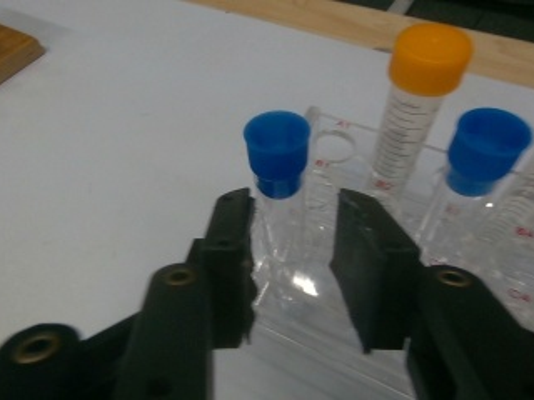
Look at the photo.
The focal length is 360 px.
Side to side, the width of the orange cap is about 0.019 m.
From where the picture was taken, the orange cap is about 0.098 m away.
